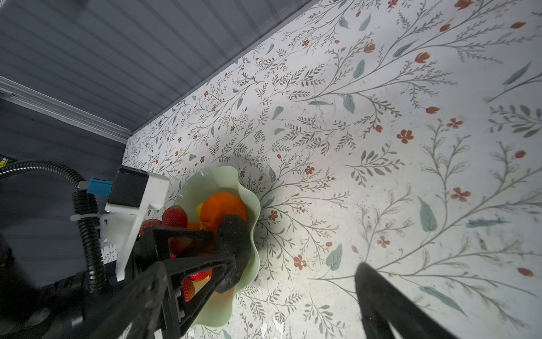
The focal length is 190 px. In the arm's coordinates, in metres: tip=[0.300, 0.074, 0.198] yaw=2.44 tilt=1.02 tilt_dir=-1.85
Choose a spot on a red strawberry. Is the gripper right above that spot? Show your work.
Red strawberry: at (174, 218)
Where the gripper would land: (344, 262)
Offset right in the image ≈ -0.204 m
Offset up in the image ≈ 0.057 m
Image right, in the arm's axes = (cos(yaw), sin(yaw)) = (cos(2.44), sin(2.44)) = (-0.764, 0.645)
Image up, in the arm's axes = (-sin(yaw), cos(yaw)) = (-0.645, -0.764)
Move = offset right · image right + offset up · image up = -0.204 · (-0.764, 0.645) + 0.057 · (-0.645, -0.764) = (0.119, -0.175) m
Target = tip + move = (0.300, 0.074) + (0.119, -0.175) = (0.419, -0.101) m
Distance to move = √(0.119² + (-0.175)²) = 0.212 m
Lined up (within 0.02 m)? 0.212 ≥ 0.02, so no
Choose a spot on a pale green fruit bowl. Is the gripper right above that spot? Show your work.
Pale green fruit bowl: at (209, 181)
Where the gripper would land: (344, 262)
Offset right in the image ≈ -0.208 m
Offset up in the image ≈ 0.129 m
Image right, in the arm's axes = (cos(yaw), sin(yaw)) = (cos(2.44), sin(2.44)) = (-0.764, 0.645)
Image up, in the arm's axes = (-sin(yaw), cos(yaw)) = (-0.645, -0.764)
Move = offset right · image right + offset up · image up = -0.208 · (-0.764, 0.645) + 0.129 · (-0.645, -0.764) = (0.076, -0.233) m
Target = tip + move = (0.300, 0.074) + (0.076, -0.233) = (0.376, -0.159) m
Distance to move = √(0.076² + (-0.233)²) = 0.245 m
Lined up (within 0.02 m)? 0.245 ≥ 0.02, so no
